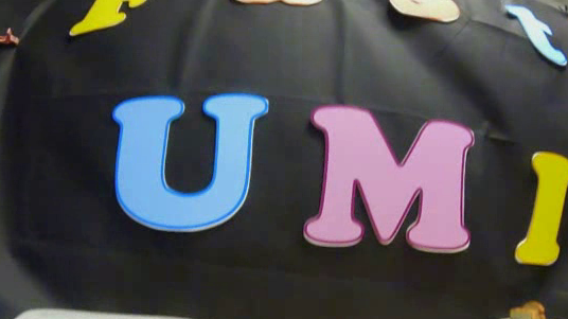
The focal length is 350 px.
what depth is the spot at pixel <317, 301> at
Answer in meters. 0.604
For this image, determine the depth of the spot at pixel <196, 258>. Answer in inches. 24.3
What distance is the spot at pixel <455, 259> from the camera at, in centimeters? 60.6
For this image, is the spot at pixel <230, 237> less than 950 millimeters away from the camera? yep
